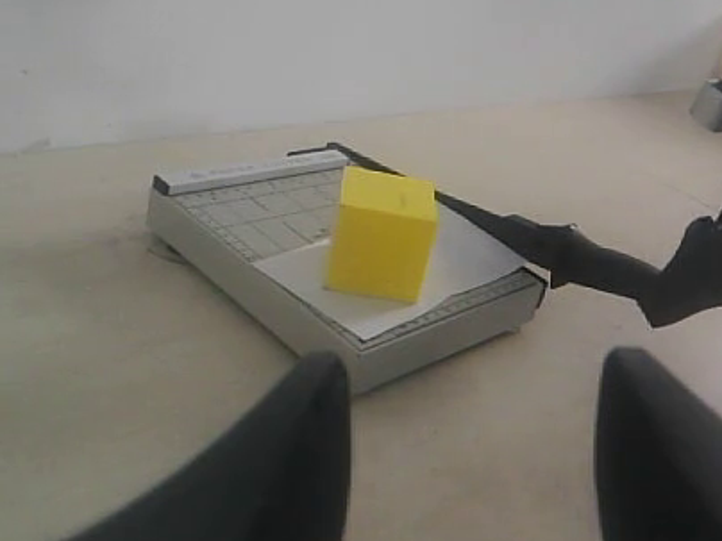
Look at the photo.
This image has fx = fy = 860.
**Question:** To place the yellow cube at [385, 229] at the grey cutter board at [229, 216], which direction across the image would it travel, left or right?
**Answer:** left

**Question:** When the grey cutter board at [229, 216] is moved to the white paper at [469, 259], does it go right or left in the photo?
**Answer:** right

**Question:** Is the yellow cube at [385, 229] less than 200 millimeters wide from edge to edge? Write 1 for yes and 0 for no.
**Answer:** 1

